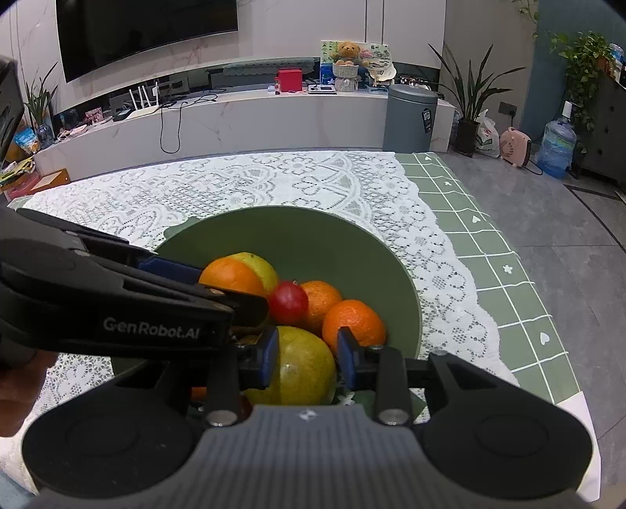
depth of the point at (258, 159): 19.9 inches
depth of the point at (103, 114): 58.0 inches
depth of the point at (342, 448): 1.8 inches
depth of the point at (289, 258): 10.3 inches
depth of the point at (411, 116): 46.9 inches
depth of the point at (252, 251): 10.1 inches
